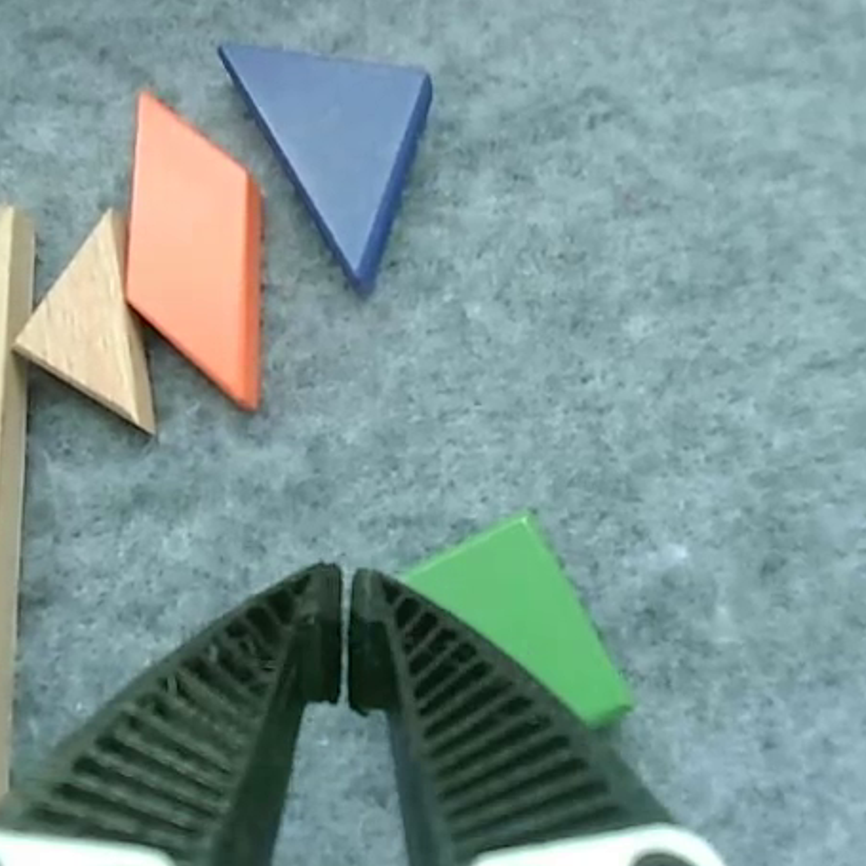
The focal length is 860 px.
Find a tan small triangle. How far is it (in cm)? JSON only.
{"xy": [80, 335], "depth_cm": 16.5}
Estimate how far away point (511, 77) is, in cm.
18.1
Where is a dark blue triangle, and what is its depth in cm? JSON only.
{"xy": [343, 120], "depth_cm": 17.0}
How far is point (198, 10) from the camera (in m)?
0.20
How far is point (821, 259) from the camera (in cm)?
15.8
